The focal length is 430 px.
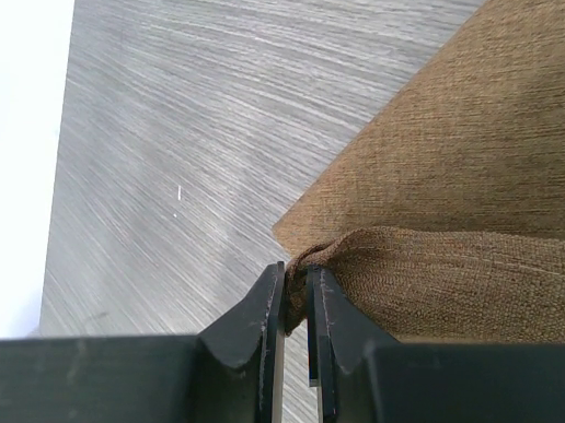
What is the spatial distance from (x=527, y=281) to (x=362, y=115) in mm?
102

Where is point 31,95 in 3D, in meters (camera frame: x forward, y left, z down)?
(0.491, 0.276, -0.127)

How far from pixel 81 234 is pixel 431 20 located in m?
0.391

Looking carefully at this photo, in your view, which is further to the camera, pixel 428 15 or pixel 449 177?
pixel 428 15

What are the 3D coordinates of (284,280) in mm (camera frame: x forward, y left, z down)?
(125, -1, 20)

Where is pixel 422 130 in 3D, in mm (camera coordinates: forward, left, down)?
(150, -49, -29)

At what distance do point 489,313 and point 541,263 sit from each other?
0.079 feet

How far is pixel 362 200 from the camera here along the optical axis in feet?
0.540

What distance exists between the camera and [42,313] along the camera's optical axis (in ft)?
1.783

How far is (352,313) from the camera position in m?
0.097

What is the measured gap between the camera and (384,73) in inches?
7.50

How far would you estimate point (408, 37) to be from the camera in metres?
0.182

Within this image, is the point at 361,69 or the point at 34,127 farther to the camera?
the point at 34,127

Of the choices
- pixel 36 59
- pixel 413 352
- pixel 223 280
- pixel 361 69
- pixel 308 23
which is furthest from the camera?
pixel 36 59

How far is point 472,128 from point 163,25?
0.257 m

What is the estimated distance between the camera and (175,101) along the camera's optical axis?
31.2 centimetres

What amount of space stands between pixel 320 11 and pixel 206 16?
0.099 metres

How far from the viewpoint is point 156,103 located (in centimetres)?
33.2

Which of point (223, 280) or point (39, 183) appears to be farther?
point (39, 183)

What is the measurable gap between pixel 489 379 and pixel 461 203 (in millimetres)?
130

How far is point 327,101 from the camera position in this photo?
214 millimetres

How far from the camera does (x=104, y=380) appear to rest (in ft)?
0.108

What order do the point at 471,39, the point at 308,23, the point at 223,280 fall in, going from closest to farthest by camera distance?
the point at 471,39, the point at 308,23, the point at 223,280
